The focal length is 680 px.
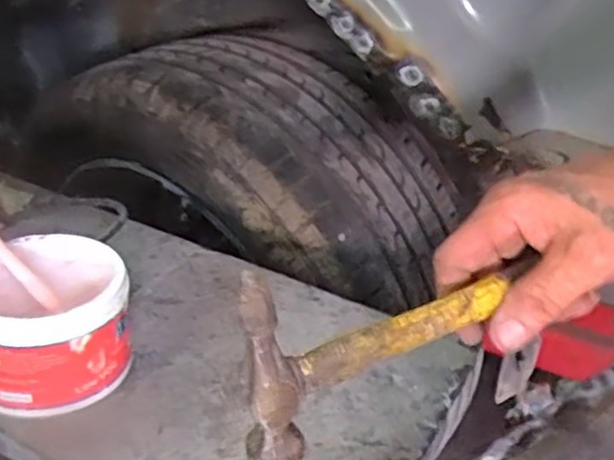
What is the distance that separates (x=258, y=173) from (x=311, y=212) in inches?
2.71

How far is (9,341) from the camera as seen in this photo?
0.40 metres

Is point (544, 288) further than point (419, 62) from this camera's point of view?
No

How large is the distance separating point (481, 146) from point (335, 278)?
20.8cm

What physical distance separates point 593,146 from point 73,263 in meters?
0.42

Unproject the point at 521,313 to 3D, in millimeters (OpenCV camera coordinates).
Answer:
(104, 40, 332)

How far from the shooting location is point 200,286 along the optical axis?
22.05 inches

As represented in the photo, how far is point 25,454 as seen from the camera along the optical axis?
0.42 metres

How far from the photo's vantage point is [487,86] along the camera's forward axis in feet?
1.79

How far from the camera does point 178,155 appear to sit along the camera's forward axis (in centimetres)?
74.1

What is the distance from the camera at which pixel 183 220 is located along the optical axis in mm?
801

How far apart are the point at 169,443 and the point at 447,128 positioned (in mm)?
322

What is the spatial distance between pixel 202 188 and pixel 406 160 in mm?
238

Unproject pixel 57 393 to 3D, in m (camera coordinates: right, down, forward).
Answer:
(-0.153, 0.101, 0.414)

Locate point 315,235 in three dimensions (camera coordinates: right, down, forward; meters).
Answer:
(0.008, 0.005, 0.681)

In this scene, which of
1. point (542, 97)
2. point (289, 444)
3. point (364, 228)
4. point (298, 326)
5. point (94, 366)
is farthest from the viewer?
point (364, 228)

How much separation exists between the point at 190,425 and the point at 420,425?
0.15 meters

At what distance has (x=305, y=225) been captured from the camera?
0.68 m

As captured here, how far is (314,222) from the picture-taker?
2.223 ft

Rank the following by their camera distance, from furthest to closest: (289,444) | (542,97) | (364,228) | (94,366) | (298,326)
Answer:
(364,228)
(542,97)
(298,326)
(94,366)
(289,444)

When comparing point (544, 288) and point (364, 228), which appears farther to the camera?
point (364, 228)

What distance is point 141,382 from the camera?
0.46 m

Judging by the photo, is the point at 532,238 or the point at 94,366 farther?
the point at 94,366
